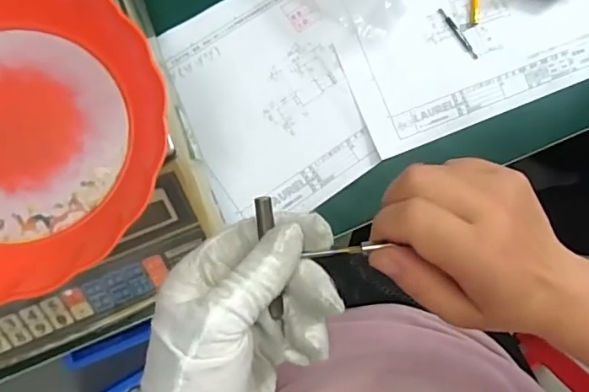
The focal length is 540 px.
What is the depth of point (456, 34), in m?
0.552
